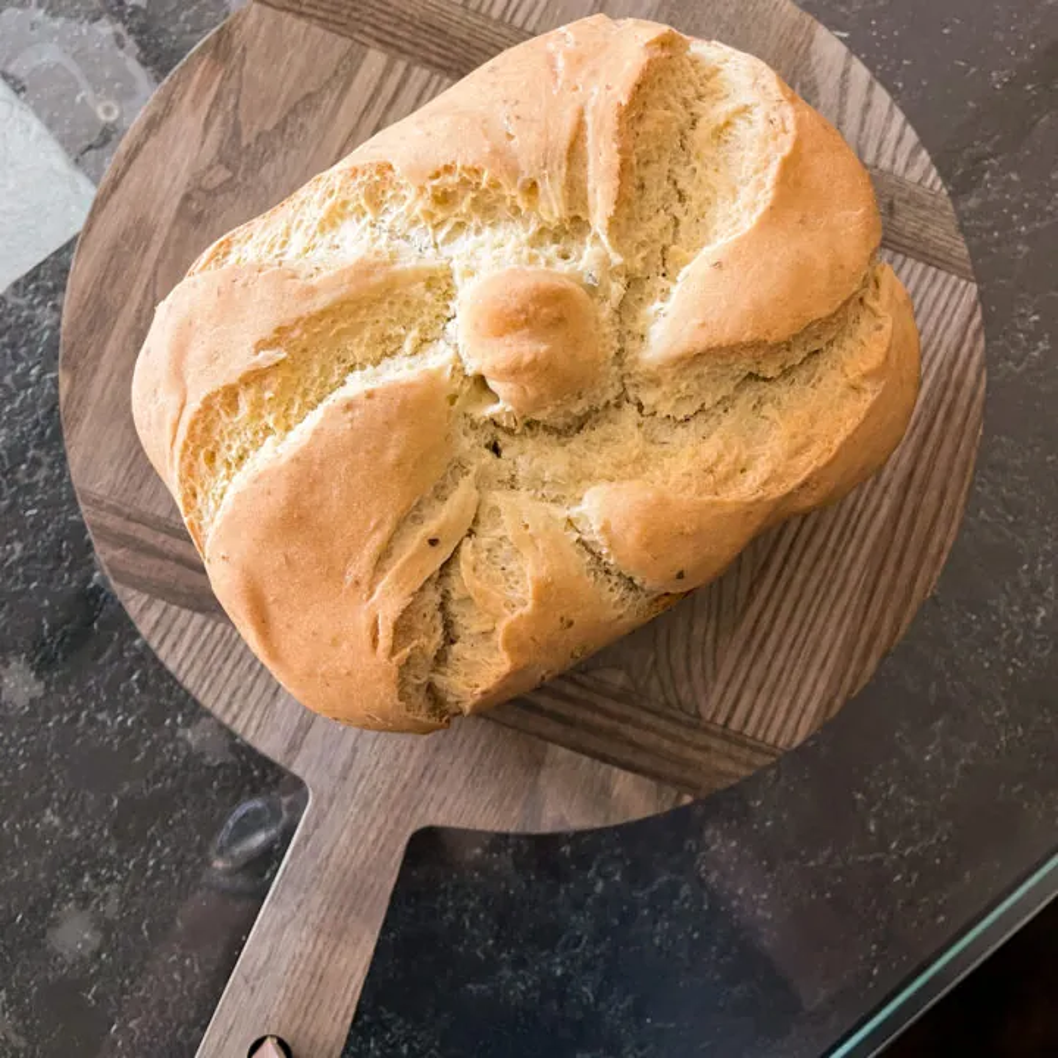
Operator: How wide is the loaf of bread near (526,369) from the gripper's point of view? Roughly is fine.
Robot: approximately 14 centimeters
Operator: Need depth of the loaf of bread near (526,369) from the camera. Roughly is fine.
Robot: approximately 40 centimeters
